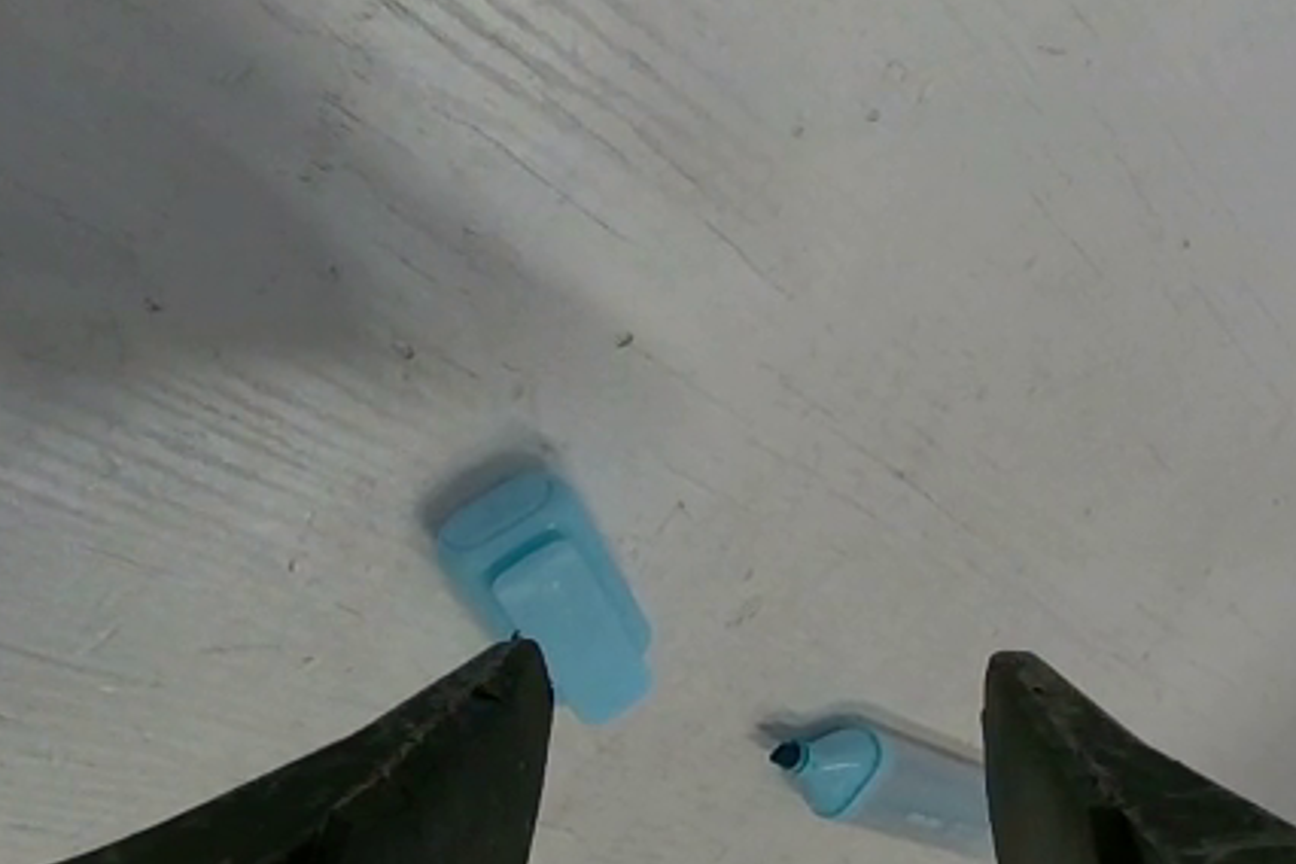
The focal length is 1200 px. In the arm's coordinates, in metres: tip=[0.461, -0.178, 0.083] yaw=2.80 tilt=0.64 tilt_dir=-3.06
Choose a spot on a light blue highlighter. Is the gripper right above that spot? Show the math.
Light blue highlighter: at (527, 558)
Going straight down, the gripper lands at: (547, 445)
Error right in the picture ≈ -0.012 m
Error up in the picture ≈ -0.008 m
Picture right, in the arm's axes = (cos(yaw), sin(yaw)) = (cos(2.80), sin(2.80)) = (-0.942, 0.335)
Picture up, in the arm's axes = (-sin(yaw), cos(yaw)) = (-0.335, -0.942)
Move = error right * picture right + error up * picture up = -0.012 * (-0.942, 0.335) + (-0.008) * (-0.335, -0.942) = (0.014, 0.004) m
Goal = tip + move = (0.461, -0.178) + (0.014, 0.004) = (0.475, -0.174) m
Length of the move = sqrt(0.014^2 + 0.004^2) = 0.015 m
Lined up (within 0.02 m)? 0.015 < 0.02, so yes
